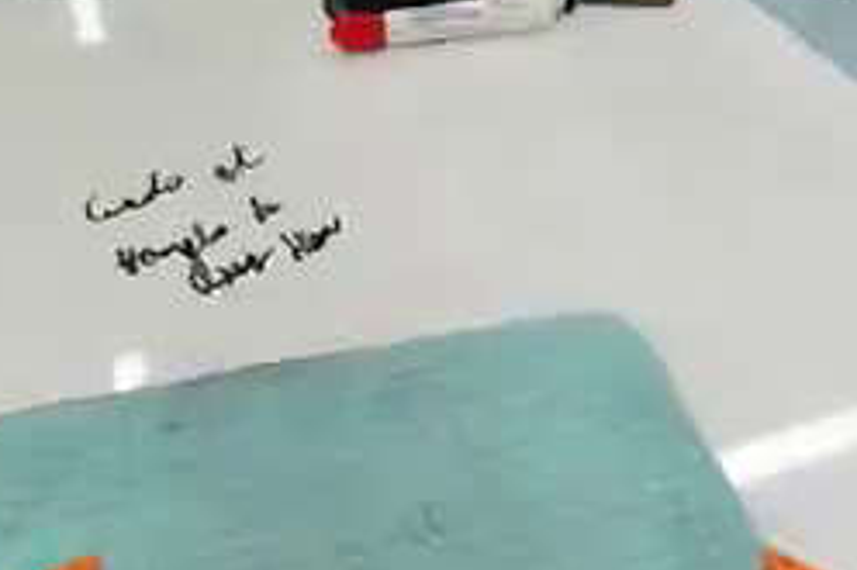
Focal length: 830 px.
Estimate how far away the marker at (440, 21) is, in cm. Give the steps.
Actual size ≈ 13.3 cm
Edge pixels: (329, 35), (569, 5)
Apparent size = √((569 - 329)² + (35 - 5)²) = 242 px
Distance = focal length · actual size / apparent size = 830 · 13.3 / 242 = 45.6 cm
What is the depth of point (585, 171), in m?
0.377
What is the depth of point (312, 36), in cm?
45.4
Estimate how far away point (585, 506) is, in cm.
26.4
